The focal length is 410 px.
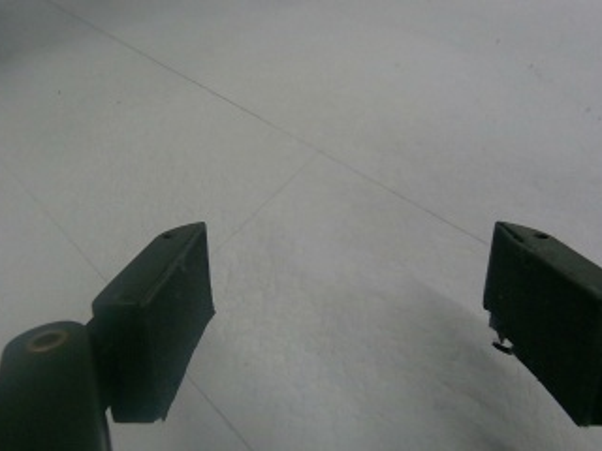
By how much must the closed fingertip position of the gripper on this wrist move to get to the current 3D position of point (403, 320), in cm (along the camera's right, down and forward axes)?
(2.0, 2.3, 1.5)

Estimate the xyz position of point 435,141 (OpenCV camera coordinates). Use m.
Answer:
(0.054, -0.034, 0.162)

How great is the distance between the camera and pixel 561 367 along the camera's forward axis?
2.87 inches

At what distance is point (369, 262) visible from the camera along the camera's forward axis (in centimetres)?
14.0

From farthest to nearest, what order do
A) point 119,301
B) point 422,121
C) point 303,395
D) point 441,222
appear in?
point 422,121 → point 441,222 → point 303,395 → point 119,301

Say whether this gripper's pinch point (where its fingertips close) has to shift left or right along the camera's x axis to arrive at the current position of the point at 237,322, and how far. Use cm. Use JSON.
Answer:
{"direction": "left", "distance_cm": 3.3}

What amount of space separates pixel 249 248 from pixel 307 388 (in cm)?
5.4

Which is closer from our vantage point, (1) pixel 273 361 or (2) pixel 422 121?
(1) pixel 273 361

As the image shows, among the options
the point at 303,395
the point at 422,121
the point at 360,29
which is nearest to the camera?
the point at 303,395

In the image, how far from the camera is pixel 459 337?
121 mm

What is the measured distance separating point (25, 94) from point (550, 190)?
268 mm

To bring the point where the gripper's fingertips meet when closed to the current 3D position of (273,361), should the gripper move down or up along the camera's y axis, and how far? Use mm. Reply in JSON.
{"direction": "down", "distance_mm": 36}

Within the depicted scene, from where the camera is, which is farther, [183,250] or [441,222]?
[441,222]

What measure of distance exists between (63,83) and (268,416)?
217 millimetres

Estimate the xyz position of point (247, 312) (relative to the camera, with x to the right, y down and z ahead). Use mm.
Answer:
(-18, 29, 138)

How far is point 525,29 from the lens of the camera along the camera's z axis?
0.617 ft

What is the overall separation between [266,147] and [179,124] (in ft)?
0.160

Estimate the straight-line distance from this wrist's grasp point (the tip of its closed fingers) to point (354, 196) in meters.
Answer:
0.048

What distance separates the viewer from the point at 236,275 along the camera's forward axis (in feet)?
0.481

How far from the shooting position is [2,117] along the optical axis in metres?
0.225

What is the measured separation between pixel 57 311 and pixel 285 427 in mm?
96

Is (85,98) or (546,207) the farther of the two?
(85,98)

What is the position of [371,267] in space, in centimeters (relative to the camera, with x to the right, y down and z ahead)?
(2.4, 1.4, 13.9)

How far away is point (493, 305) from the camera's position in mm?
95

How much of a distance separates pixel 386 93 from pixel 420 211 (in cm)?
6.5

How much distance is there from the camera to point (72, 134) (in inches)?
8.14

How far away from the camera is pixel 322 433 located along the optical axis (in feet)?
0.376
